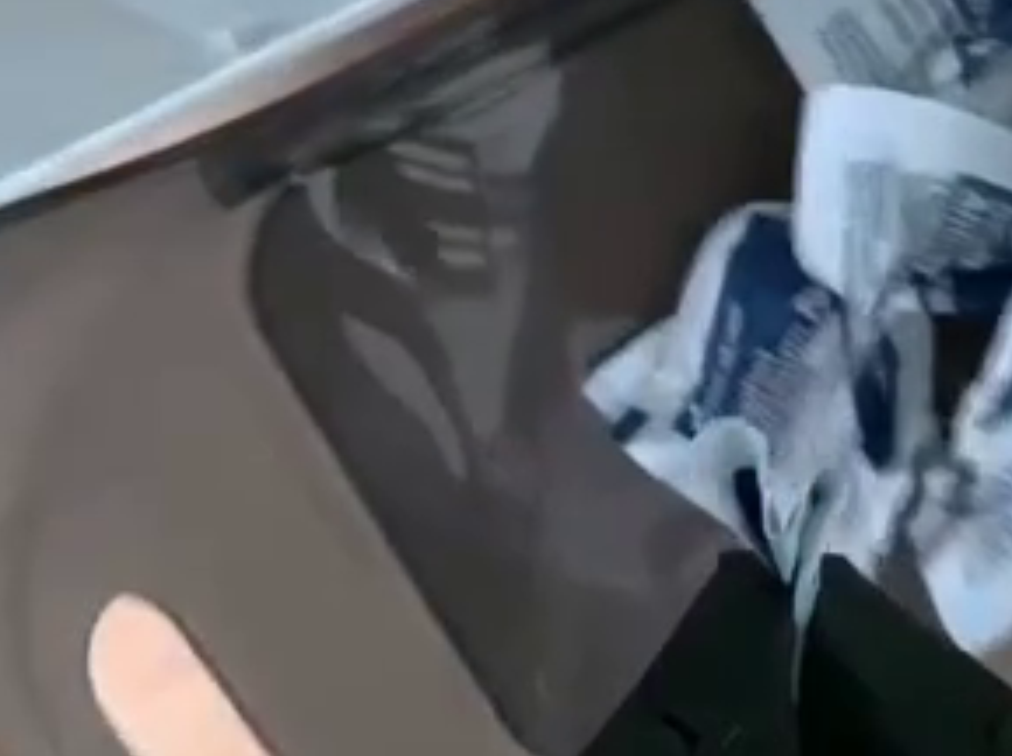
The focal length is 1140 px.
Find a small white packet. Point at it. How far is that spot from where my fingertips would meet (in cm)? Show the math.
Where the fingertips would meet: pixel (776, 594), depth ≈ 11.0 cm
Small white packet: pixel (929, 190), depth ≈ 15.0 cm
Forward = object depth - fingertip depth = 15.0 - 11.0 = 4.0 cm
Right of the fingertips ≈ 2.4 cm
Down from the fingertips ≈ -4.6 cm
Straight-line distance = √(forward² + right² + down²) = √(4.0² + 2.4² + (-4.6)²) = 6.6 cm
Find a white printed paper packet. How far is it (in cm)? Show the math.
Location: (758, 432)
Edge pixels: (679, 312), (909, 489)
Size in pixels = √((909 - 679)² + (489 - 312)²) = 290 px
True size ≈ 4.1 cm
Depth = focal length × true size / size in pixels = 1140 × 4.1 / 290 = 16.1 cm
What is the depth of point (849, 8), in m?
0.153
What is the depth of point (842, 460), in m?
0.153
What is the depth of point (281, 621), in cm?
18.6
